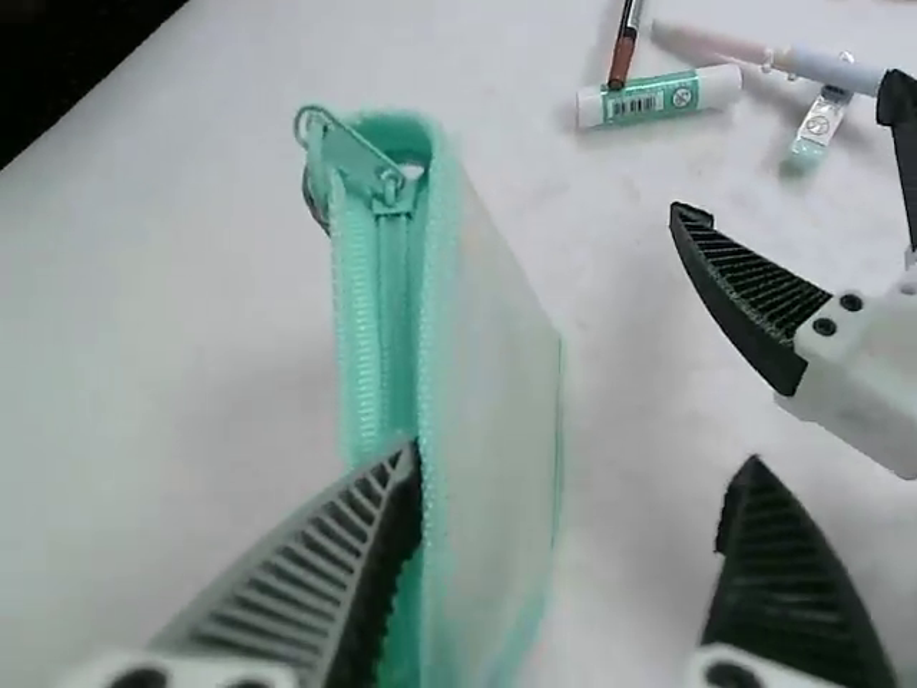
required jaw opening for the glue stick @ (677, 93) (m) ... 0.023
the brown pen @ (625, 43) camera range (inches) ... 14.7
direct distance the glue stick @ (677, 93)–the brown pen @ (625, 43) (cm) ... 4.6
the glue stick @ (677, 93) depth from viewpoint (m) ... 0.354
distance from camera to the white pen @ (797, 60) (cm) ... 33.9
